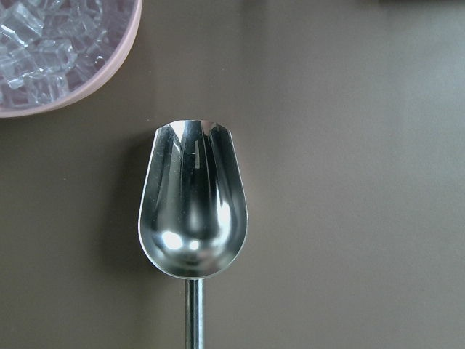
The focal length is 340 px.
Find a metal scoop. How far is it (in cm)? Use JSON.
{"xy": [192, 214], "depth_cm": 31.8}
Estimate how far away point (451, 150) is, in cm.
36.0
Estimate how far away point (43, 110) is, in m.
0.237
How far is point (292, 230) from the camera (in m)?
0.353
